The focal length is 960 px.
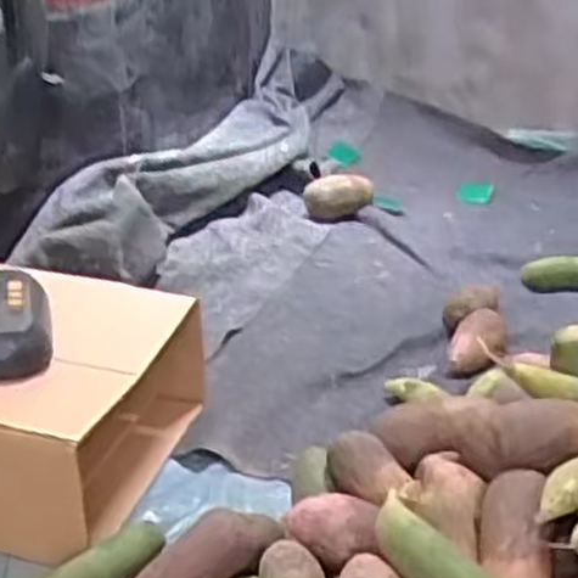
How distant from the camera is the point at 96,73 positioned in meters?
1.81

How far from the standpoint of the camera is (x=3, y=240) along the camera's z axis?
5.058 feet

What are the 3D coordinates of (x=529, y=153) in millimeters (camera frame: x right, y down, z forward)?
(589, -328, 2364)

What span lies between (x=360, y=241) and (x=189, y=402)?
2.364 feet

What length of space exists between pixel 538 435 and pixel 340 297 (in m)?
0.74

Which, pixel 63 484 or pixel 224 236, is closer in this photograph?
pixel 63 484

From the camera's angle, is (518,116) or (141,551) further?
(518,116)

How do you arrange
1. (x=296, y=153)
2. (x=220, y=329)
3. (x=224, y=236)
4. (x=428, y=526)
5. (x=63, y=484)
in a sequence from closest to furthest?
(x=428, y=526), (x=63, y=484), (x=220, y=329), (x=224, y=236), (x=296, y=153)

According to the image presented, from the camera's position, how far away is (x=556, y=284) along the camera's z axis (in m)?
1.68

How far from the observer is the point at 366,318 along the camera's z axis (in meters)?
1.57

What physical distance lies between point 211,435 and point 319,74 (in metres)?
1.45

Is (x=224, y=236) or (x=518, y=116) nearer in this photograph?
(x=224, y=236)

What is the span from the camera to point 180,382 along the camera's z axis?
1.33 meters

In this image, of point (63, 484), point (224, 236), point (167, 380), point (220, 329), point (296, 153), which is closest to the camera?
point (63, 484)

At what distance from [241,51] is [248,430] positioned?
4.771ft

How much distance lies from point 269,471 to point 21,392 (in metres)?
0.33

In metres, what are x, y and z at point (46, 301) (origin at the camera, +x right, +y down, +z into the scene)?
(-0.299, 0.016, 1.190)

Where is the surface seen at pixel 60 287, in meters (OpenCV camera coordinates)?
(-0.289, -0.001, 1.219)

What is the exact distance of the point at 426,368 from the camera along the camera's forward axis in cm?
144.2

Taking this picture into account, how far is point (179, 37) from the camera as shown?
2151 millimetres

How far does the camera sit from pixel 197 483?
1.16 metres

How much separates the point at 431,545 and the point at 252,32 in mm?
1917

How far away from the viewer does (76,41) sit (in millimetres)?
1697
